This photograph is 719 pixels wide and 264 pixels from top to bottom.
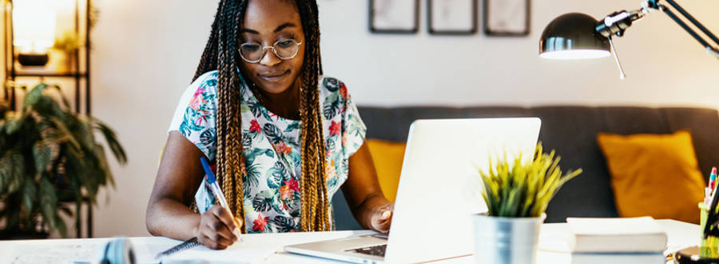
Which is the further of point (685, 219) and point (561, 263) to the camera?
point (685, 219)

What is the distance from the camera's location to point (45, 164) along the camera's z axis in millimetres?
2244

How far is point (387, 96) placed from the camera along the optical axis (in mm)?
2787

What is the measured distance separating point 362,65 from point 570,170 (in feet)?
3.24

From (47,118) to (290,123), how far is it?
4.60 ft

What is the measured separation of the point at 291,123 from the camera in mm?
1391

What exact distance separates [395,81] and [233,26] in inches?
61.1

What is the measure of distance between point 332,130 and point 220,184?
1.02 ft

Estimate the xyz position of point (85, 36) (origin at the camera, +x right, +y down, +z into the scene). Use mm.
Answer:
(-1156, -402, 2609)

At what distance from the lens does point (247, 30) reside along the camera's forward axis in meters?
1.30

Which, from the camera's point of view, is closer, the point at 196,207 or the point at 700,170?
the point at 196,207

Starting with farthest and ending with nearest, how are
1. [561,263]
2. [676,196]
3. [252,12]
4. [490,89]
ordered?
[490,89]
[676,196]
[252,12]
[561,263]

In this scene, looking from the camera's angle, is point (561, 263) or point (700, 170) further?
point (700, 170)

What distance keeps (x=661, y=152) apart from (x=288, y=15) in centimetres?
182

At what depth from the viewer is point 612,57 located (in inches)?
115

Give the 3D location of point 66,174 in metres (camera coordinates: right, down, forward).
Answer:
(-1.13, 0.16, 2.38)

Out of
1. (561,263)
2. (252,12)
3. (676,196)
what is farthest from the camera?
(676,196)

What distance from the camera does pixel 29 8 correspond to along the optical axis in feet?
8.25

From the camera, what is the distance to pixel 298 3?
1362 millimetres

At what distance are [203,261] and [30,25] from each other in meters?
2.04

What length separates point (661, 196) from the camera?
2.43 metres

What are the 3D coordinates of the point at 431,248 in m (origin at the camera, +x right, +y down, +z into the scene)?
(0.11, 0.18, 0.97)

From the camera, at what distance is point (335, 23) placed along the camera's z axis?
2.73 meters
